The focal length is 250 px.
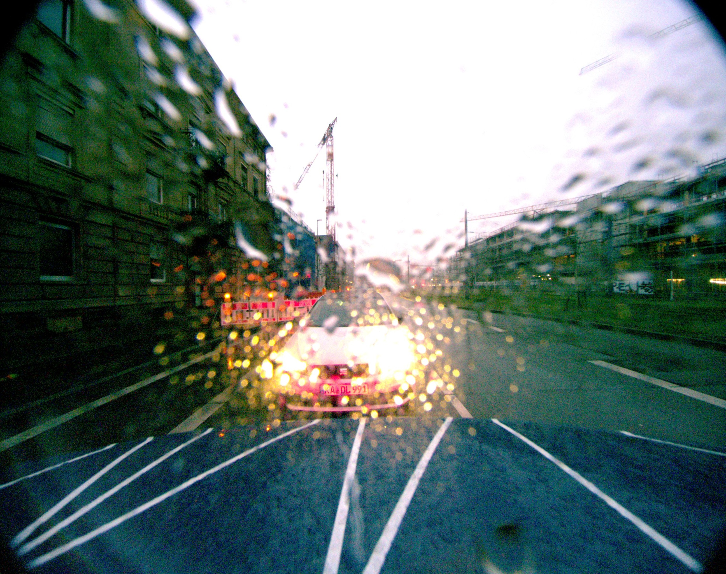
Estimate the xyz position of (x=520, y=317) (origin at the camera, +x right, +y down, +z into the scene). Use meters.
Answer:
(6.78, 1.18, 11.08)

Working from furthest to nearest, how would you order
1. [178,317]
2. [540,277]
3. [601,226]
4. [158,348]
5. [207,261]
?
[540,277]
[601,226]
[207,261]
[178,317]
[158,348]

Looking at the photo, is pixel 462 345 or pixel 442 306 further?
pixel 442 306

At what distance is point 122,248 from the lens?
980 cm

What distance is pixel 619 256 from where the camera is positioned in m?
44.8

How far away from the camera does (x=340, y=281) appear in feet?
119

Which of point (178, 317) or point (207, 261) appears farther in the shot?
point (207, 261)

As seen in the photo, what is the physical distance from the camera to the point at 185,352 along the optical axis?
704 centimetres

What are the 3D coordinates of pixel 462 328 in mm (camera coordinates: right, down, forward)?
(3555, 1408, 9226)

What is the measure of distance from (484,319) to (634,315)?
8255 mm

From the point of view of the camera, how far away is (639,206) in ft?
147

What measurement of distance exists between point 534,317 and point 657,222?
5543 centimetres

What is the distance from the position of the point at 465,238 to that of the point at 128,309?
2747 centimetres

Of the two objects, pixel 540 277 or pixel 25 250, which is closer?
pixel 25 250

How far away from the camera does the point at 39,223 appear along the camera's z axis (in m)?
7.58

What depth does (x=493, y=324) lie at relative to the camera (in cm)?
974

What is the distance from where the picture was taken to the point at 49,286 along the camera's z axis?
7.59 metres

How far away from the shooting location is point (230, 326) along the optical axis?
408 inches

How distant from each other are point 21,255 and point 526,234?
89764 mm

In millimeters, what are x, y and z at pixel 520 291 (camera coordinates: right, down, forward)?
(28378, 310, 46450)

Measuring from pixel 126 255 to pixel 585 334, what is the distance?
642 inches

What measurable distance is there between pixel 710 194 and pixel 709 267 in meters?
11.7

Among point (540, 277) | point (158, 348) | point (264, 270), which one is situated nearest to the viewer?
point (158, 348)
